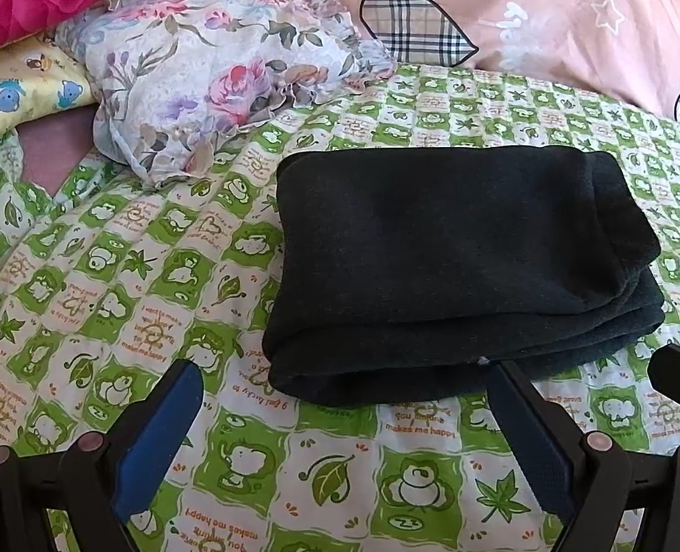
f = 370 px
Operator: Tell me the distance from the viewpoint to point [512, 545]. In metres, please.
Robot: 0.118 m
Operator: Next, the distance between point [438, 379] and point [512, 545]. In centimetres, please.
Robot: 9.1 cm
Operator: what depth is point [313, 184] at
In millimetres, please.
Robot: 213 mm
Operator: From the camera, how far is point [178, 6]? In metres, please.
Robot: 0.320 m
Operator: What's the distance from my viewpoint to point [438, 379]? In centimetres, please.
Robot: 17.3 cm
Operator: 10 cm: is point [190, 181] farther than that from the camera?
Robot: Yep
